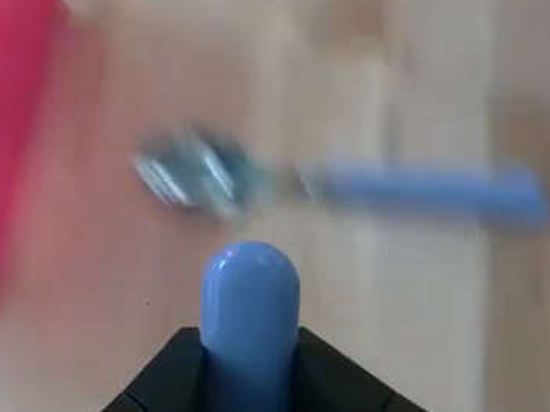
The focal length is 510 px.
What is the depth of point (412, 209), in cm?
21.1
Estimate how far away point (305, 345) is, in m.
0.095
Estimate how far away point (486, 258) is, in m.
0.202
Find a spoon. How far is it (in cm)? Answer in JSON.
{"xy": [197, 169], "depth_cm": 21.3}
